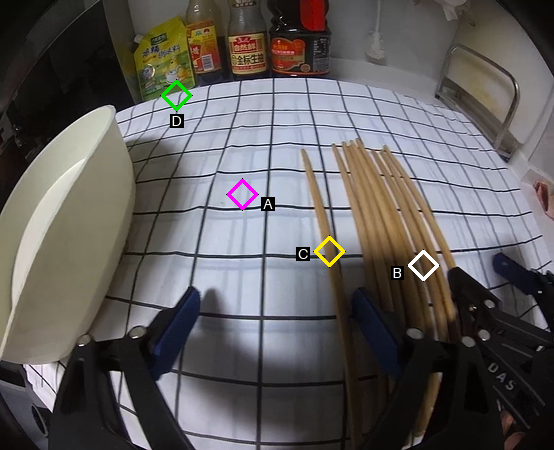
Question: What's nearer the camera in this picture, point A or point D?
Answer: point A

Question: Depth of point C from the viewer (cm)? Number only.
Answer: 13.4

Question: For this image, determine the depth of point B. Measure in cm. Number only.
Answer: 12.4

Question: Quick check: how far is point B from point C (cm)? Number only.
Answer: 7.2

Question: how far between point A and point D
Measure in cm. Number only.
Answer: 23.8

